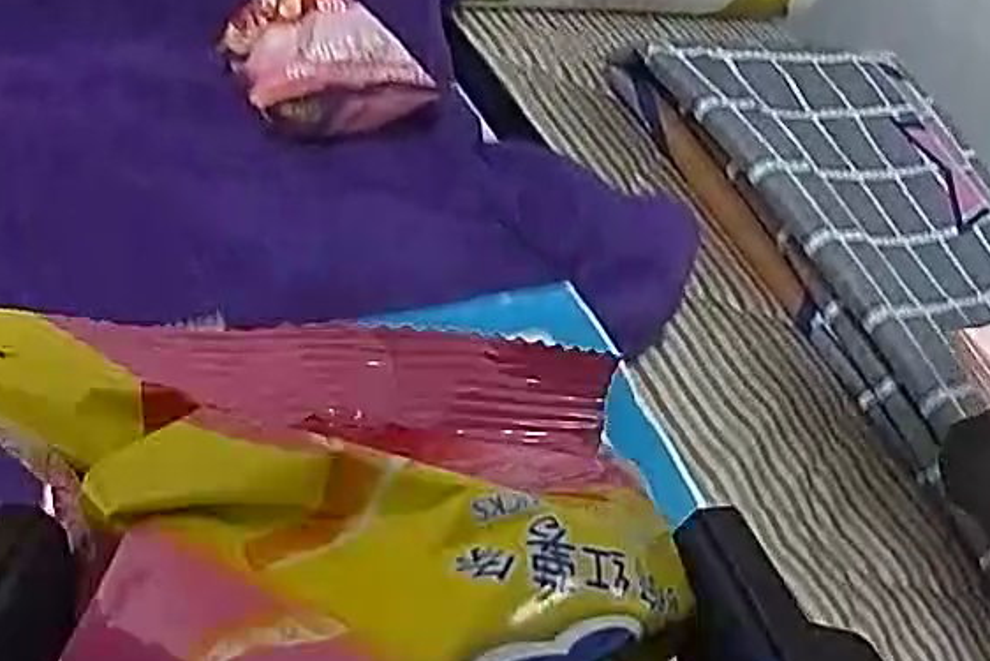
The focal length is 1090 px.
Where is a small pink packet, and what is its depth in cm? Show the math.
Pixel: (312, 59)
Opposite edges: (270, 122), (375, 17)
Apparent span = √((375 − 270)² + (122 − 17)²) = 148 px
Real span ≈ 5.6 cm
Depth = focal length × real span ÷ apparent span = 1090 × 5.6 ÷ 148 = 41.2 cm
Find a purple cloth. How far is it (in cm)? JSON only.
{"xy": [67, 129], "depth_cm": 38.5}
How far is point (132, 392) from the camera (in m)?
0.103
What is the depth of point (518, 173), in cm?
41.3
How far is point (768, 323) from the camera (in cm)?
44.8
